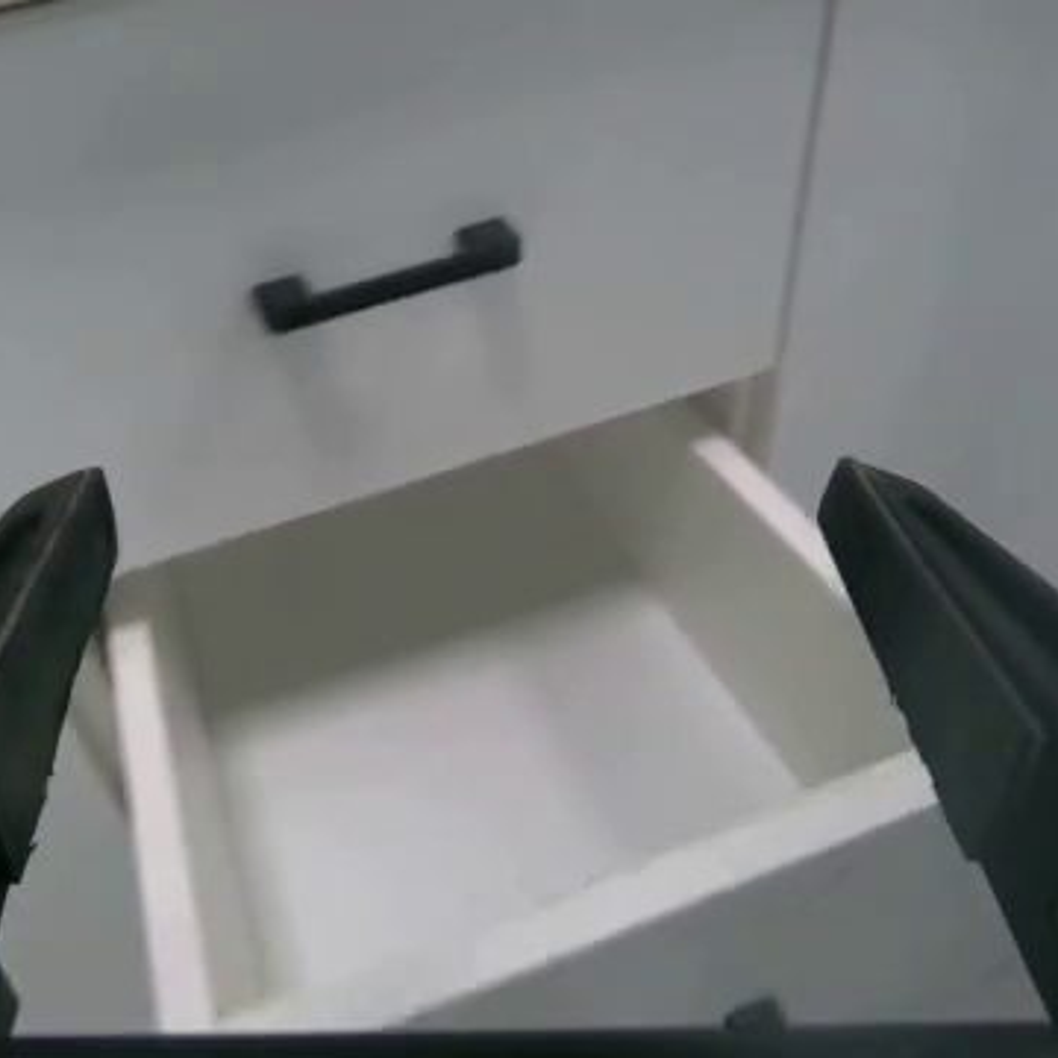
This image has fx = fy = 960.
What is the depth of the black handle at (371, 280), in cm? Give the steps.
Physical size ≈ 9.7 cm
Edge pixels: (260, 312), (517, 238)
Apparent size = √((517 - 260)² + (312 - 238)²) = 267 px
Distance = focal length · physical size / apparent size = 960 · 9.7 / 267 = 34.9 cm
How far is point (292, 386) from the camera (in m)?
0.38
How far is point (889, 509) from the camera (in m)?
0.12
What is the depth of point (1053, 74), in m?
0.39
